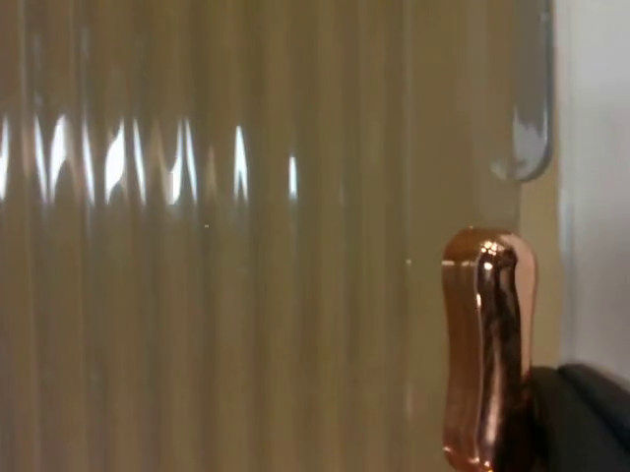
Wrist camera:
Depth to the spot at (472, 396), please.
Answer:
4.9 inches
